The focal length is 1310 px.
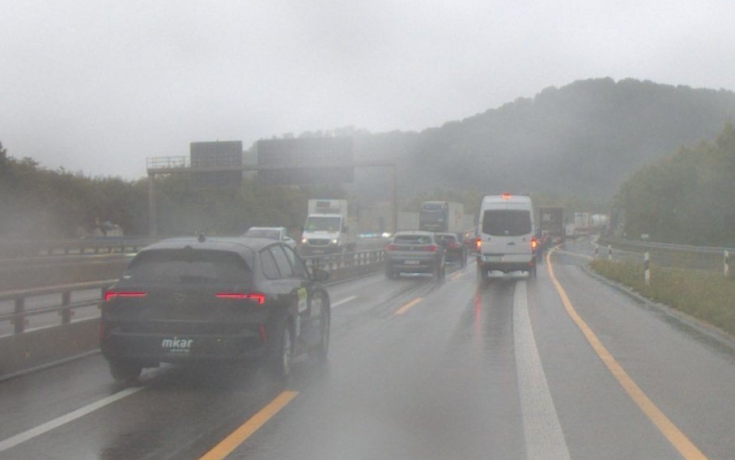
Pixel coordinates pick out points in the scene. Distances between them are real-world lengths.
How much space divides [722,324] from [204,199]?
12.6 metres

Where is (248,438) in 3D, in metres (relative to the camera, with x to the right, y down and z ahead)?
(-0.88, 1.49, 10.01)

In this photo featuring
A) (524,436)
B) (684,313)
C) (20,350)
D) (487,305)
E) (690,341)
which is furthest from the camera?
(487,305)

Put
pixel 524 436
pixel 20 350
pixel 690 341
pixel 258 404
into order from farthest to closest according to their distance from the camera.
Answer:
1. pixel 690 341
2. pixel 20 350
3. pixel 258 404
4. pixel 524 436

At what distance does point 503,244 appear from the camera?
4165 centimetres

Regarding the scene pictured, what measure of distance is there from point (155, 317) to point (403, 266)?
3003cm

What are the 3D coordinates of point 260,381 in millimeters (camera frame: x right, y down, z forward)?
(-985, 1342, 12435)

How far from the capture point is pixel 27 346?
47.6ft

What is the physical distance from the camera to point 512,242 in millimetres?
41660

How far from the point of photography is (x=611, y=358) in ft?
52.5

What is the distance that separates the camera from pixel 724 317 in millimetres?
22407

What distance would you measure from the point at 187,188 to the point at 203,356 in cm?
150

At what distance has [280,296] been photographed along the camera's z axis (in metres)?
12.5

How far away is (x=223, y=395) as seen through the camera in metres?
12.4

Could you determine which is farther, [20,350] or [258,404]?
[20,350]

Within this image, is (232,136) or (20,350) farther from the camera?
(20,350)

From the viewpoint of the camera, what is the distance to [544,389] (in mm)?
12852

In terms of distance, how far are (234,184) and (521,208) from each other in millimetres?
29870

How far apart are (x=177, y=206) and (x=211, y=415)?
186 centimetres

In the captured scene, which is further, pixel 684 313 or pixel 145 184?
pixel 684 313

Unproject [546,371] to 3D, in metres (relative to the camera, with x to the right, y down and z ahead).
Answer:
(1.99, 1.51, 14.49)

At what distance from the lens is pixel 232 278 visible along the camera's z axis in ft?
40.8

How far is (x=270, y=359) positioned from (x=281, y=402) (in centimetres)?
64
